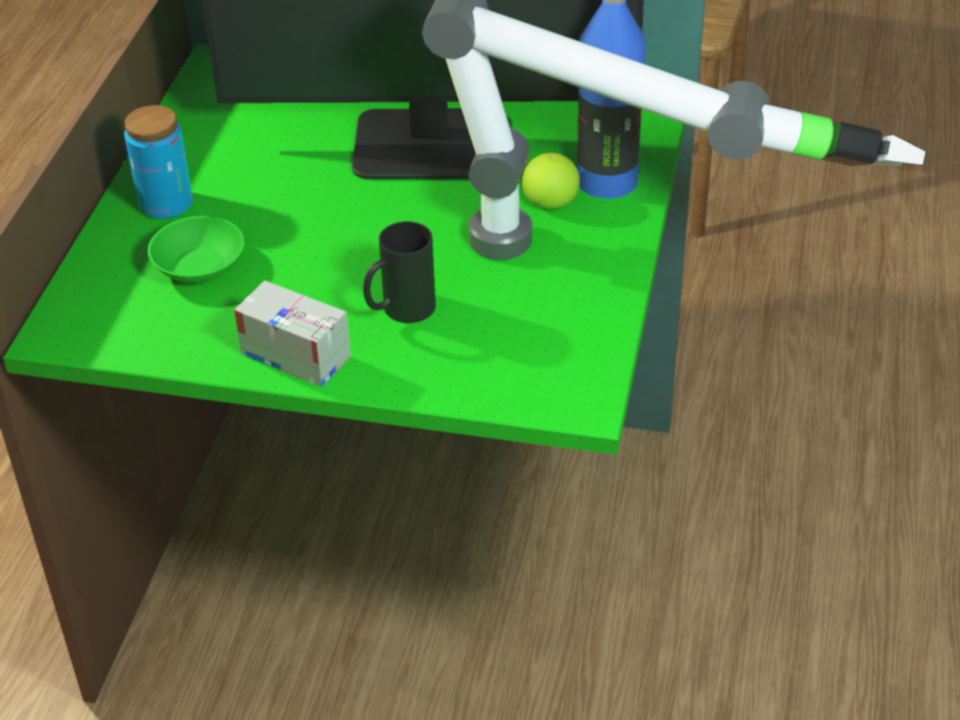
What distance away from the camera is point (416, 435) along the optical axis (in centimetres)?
306.2

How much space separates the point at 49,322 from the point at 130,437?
0.484 meters

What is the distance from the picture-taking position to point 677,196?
2.692m

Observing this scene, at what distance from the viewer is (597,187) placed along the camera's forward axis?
2.354 m

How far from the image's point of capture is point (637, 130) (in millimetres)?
2310

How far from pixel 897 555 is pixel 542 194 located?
987 millimetres

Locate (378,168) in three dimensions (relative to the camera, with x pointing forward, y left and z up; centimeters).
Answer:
(241.1, 14.7, 27.6)

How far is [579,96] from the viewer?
2289 mm

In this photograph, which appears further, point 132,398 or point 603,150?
point 132,398

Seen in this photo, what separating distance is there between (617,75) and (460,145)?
47.2 centimetres

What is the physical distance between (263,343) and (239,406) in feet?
3.448

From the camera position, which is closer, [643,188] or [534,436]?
[534,436]

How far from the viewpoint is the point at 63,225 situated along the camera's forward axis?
2.295m

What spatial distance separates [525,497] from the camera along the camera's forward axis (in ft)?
9.656

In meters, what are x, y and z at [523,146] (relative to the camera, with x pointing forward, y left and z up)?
(2.202, -0.057, 0.282)

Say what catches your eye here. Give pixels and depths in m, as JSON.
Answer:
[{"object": "box", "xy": [293, 333], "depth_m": 2.052}, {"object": "mug", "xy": [404, 273], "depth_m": 2.118}]

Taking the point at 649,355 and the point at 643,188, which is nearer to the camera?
the point at 643,188

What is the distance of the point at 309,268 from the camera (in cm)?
226.2
